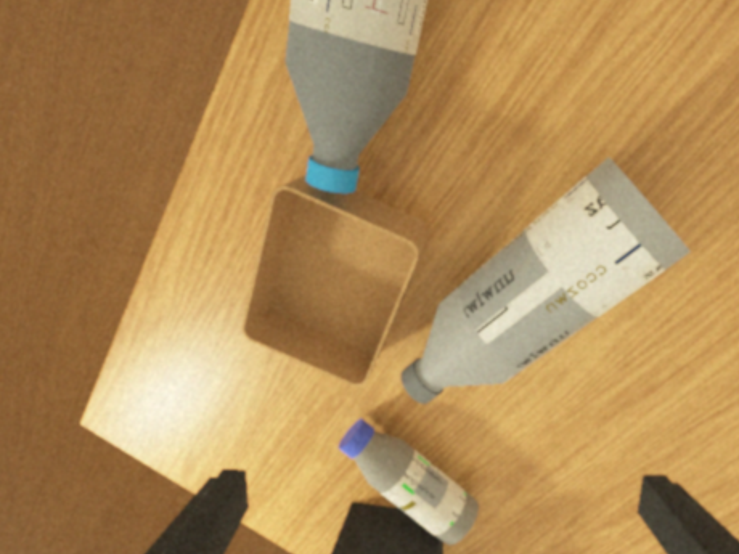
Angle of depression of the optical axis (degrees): 63
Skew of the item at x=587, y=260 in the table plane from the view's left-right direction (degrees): 49
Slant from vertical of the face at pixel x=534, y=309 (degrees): 83
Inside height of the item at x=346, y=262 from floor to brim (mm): 42
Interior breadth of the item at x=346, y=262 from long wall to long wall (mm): 92
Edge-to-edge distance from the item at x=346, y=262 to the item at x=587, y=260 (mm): 19
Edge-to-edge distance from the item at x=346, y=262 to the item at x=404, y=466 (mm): 52
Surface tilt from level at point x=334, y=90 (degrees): 28
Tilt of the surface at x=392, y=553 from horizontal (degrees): 90
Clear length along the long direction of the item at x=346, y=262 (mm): 114
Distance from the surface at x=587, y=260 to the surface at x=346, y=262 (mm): 171
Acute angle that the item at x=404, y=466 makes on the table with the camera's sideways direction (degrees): 39
